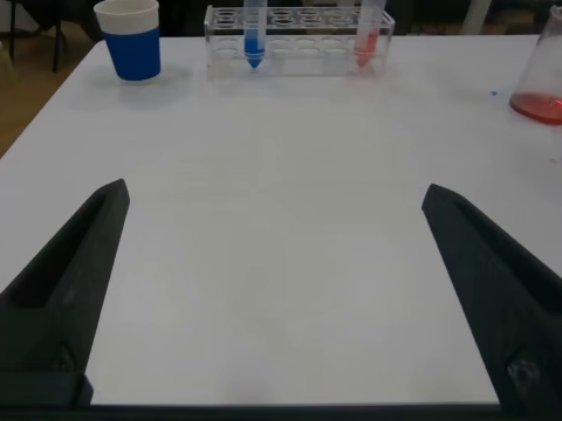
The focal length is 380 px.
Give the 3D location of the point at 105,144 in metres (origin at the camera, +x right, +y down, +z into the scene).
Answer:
(-0.185, -0.070, 0.382)

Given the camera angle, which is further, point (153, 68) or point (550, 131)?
point (153, 68)

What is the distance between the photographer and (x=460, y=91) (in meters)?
0.506

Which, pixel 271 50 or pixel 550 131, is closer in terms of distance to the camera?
pixel 550 131

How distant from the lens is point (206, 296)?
260 millimetres

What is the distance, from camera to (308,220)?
1.049 feet

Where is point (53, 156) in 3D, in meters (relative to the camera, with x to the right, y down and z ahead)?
(-0.232, -0.056, 0.362)

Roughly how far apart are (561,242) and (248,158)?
0.270 meters

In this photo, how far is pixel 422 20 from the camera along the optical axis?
9.892 ft

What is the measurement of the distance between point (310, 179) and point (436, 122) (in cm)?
18.5

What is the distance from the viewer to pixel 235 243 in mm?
296

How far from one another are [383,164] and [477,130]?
0.136 meters

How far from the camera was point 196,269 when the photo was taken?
276 millimetres

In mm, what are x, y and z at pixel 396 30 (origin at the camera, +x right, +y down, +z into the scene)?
(835, -1316, 2845)

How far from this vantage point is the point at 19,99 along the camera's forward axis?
6.176 ft

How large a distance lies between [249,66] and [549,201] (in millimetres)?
373

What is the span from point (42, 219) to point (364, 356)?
0.273 meters

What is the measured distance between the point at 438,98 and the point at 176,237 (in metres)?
0.376

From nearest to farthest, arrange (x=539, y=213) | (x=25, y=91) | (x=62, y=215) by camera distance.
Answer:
(x=62, y=215) → (x=539, y=213) → (x=25, y=91)

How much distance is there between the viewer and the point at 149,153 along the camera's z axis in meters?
0.374

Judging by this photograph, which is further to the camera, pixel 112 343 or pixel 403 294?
pixel 403 294

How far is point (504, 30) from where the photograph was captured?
2.929 meters

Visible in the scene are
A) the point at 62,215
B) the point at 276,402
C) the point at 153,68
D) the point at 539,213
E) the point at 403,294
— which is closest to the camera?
the point at 276,402
